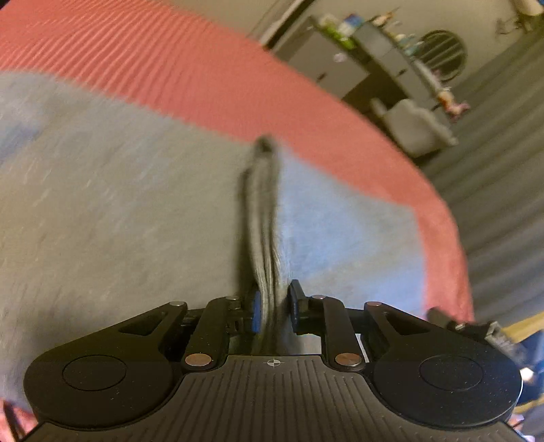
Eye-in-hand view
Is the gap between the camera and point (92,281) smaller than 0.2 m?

yes

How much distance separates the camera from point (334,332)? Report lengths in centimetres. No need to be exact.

7 cm

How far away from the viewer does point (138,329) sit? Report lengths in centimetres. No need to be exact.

7 cm

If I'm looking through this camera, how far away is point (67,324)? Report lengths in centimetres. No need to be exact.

9 cm

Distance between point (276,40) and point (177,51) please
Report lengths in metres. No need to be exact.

1.28 m

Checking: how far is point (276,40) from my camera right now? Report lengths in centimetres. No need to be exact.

119 cm

